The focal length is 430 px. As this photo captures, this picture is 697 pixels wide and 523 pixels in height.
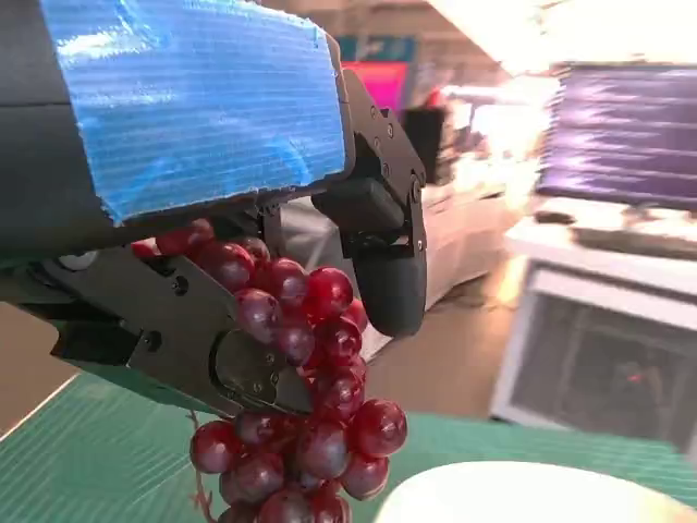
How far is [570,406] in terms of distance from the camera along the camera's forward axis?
1573 mm

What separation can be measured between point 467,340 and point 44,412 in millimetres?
2256

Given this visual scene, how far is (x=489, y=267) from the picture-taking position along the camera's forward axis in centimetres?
355.5

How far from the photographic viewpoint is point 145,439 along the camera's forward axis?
1.151 ft

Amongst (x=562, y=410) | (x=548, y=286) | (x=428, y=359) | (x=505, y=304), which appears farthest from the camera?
(x=505, y=304)

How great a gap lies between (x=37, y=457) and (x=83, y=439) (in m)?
0.030

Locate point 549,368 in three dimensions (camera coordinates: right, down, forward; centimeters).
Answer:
(75.2, 38.8, 157.8)

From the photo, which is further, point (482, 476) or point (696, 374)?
point (696, 374)

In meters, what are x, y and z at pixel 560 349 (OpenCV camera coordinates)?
(0.775, 0.308, 1.542)

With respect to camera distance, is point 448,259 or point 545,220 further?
point 448,259

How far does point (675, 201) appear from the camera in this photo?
1.170m

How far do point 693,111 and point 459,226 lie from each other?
5.372 ft

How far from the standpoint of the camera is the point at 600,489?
0.916ft

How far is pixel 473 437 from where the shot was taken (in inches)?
15.69

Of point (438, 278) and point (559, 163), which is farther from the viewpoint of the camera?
point (438, 278)

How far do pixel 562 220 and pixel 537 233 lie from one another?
23.0 cm

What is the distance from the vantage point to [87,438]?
344 millimetres

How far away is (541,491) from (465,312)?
101.78 inches

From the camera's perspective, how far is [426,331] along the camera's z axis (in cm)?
242.6

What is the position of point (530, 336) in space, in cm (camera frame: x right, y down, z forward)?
(67.2, 26.2, 155.4)

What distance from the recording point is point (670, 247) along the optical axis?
119.7 centimetres

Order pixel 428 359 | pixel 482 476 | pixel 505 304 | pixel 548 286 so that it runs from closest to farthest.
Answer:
pixel 482 476, pixel 548 286, pixel 428 359, pixel 505 304

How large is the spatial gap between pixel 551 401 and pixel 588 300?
634 millimetres
